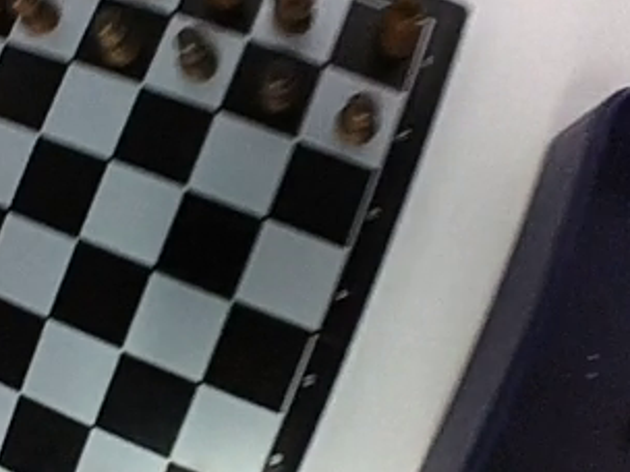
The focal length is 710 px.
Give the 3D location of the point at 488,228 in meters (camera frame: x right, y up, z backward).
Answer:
(0.068, 0.003, -0.277)

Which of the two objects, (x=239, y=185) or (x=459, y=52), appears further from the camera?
(x=459, y=52)

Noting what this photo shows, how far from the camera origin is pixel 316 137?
26.4cm

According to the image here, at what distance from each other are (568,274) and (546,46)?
9.6 centimetres

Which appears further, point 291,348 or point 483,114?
point 483,114

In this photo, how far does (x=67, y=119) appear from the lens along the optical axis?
262 mm

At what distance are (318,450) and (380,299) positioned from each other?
63mm

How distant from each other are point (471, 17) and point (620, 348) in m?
0.149

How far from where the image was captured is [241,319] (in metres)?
0.255

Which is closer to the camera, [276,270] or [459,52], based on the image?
[276,270]

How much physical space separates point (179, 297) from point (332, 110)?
0.090m

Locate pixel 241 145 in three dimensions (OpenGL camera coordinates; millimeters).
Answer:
(-27, 34, -262)

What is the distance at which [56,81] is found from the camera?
263mm

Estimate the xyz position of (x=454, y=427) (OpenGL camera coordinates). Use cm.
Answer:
(5.1, -6.7, -24.5)

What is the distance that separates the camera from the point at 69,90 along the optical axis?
0.263m

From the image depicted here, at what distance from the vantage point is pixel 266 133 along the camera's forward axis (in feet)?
0.863

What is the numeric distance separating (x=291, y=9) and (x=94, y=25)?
8.1 cm

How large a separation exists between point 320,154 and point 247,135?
0.028 m

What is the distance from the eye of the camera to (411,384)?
269 millimetres

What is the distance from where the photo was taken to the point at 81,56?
26.5 cm

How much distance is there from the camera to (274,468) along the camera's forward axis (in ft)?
0.820
